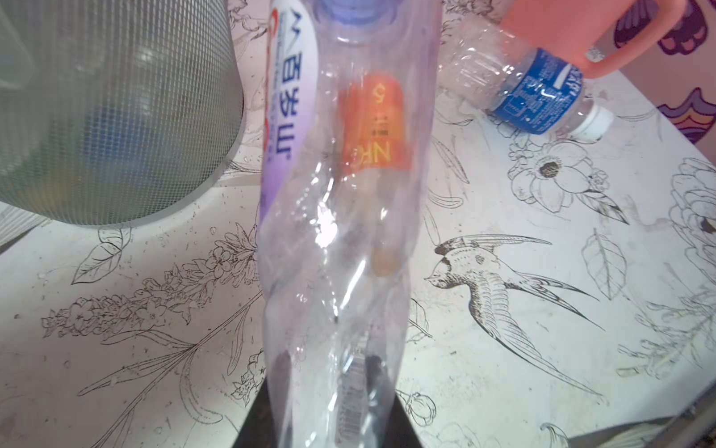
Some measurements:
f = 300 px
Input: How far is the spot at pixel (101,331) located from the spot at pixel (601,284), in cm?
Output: The spot at pixel (101,331) and the spot at pixel (601,284) sit about 41.7 cm from each other.
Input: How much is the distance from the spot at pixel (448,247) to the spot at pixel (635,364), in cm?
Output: Measured in 3D, the distance from the spot at pixel (448,247) to the spot at pixel (635,364) is 16.9 cm.
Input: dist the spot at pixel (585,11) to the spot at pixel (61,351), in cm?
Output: Measured point to point, the spot at pixel (585,11) and the spot at pixel (61,351) are 51.7 cm apart.
